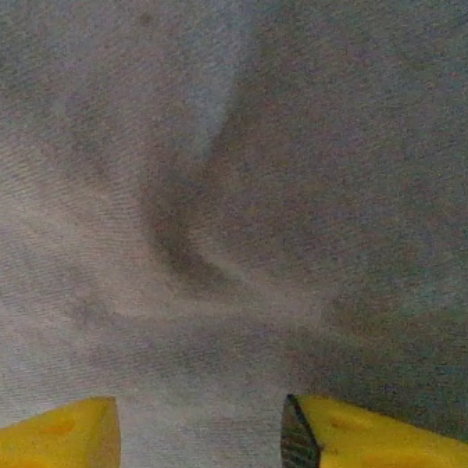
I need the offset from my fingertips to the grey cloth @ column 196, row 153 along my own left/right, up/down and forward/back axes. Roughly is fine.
0 centimeters to the left, then 4 centimeters up, then 1 centimeter forward
